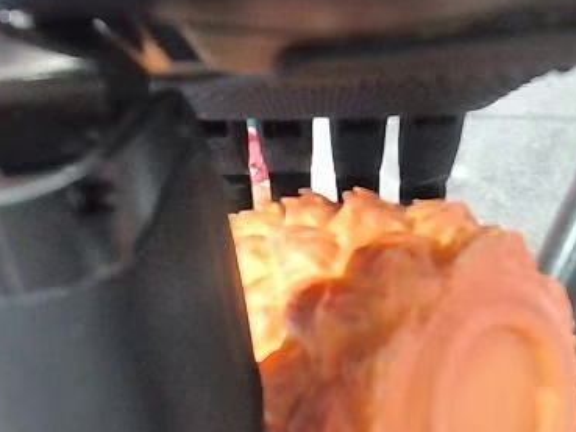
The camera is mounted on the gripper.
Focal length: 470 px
Measured from the camera, the spot at (498, 325) is 0.08m away.
The spot at (314, 247) lies at roughly 0.09m from the camera.
The picture puts the spot at (323, 412) at a depth of 0.07m.
A straight line from the spot at (141, 197) to the spot at (314, 247) would be 0.05m long.
Between the spot at (412, 351) and the spot at (141, 197), the one lying at greater depth is the spot at (412, 351).
The spot at (206, 334) appears at a camera distance of 0.05m.
The depth of the spot at (447, 58) is 0.05m.
